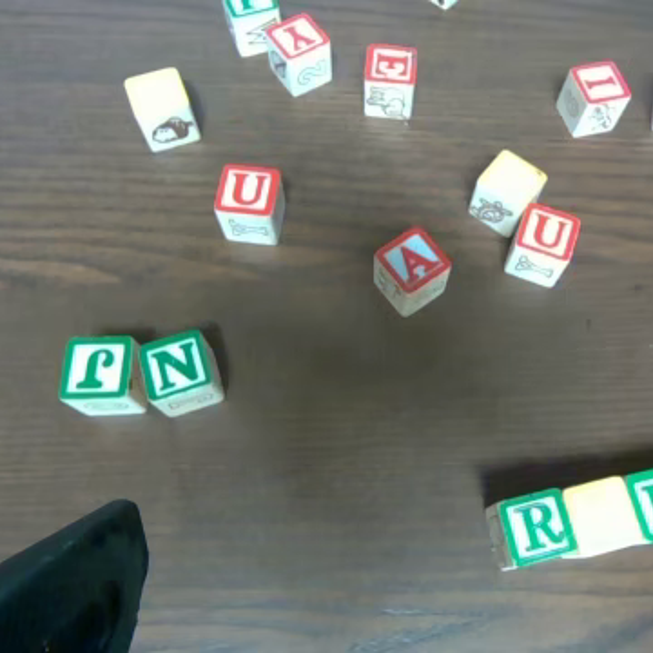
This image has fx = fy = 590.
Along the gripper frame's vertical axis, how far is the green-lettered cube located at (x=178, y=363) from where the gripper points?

6.3 cm down.

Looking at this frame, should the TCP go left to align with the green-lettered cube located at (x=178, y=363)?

Yes.

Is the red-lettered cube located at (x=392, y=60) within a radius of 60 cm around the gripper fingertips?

Yes.

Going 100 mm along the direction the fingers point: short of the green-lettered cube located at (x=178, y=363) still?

Yes.

